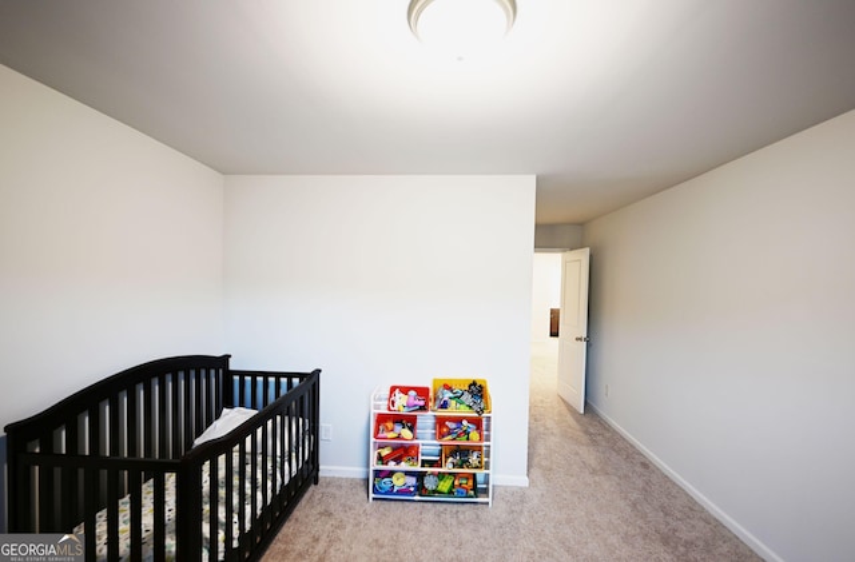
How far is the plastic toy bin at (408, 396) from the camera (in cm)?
226.4
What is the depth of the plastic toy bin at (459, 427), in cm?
222.1
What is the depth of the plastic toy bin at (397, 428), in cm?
228.9
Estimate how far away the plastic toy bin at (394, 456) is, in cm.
221.3
